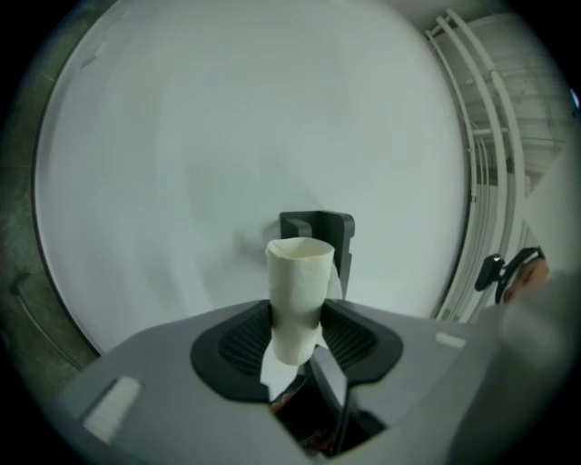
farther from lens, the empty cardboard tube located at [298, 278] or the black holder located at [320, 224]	The black holder.
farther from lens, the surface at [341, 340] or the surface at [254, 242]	The surface at [254, 242].
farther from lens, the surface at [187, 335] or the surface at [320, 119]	The surface at [320, 119].
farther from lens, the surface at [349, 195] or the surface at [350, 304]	The surface at [349, 195].
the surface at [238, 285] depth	26.4cm.
